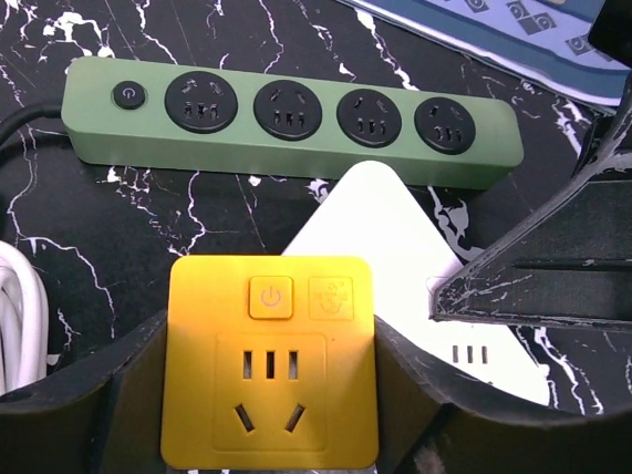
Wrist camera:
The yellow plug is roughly six centimetres across.
